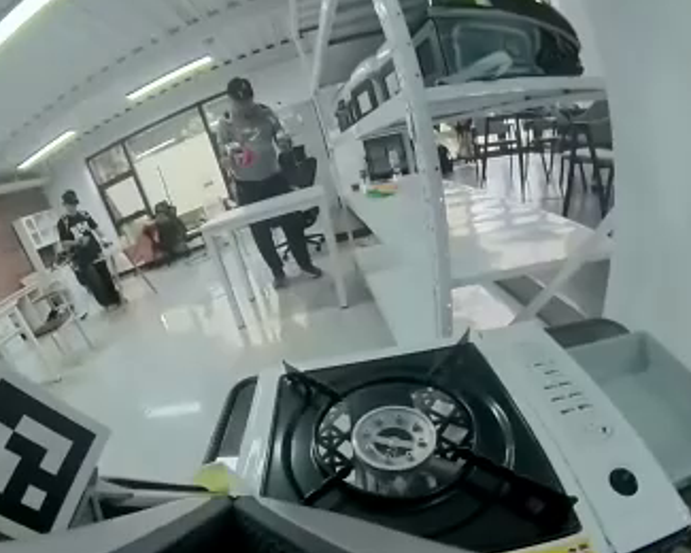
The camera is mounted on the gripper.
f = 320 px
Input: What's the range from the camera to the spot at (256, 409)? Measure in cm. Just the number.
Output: 30.7
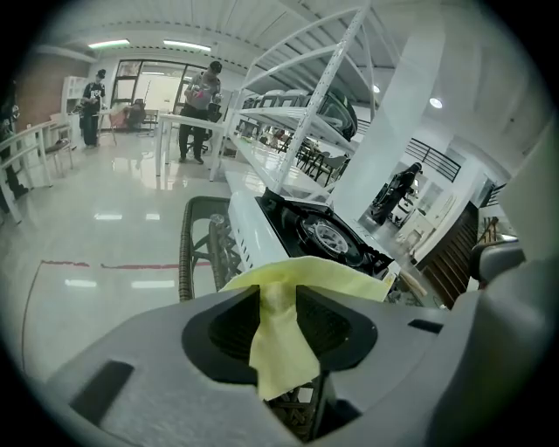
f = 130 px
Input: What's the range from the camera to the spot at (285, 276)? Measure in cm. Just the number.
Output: 10.0
